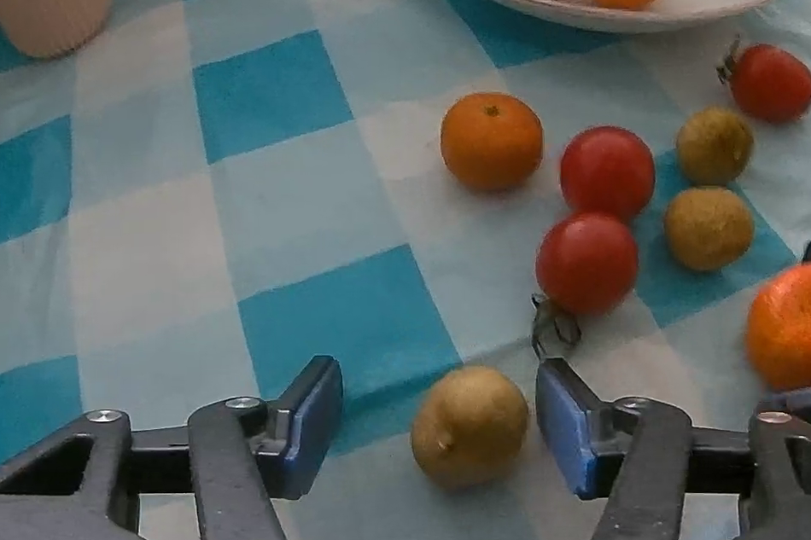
Scanning this image right to left, as in Arabic, would you reach the tangerine at [808, 327] before or after the centre?
[A] before
[B] after
Answer: [A] before
Which sideways nudge to the small brown fruit at [469, 439] is the risky one with the tangerine at [808, 327] nearby, left or right from the camera's view?
[A] left
[B] right
Answer: [B] right
